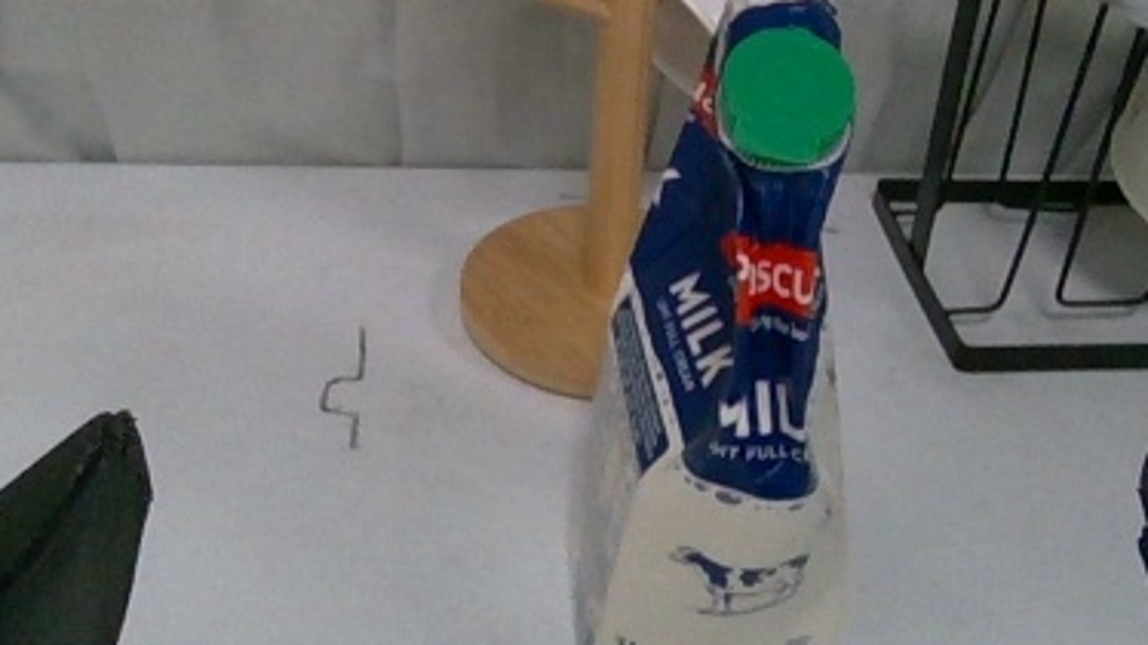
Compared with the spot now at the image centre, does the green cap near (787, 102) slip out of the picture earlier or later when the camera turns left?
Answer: earlier
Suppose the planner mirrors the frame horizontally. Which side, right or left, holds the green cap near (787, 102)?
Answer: left
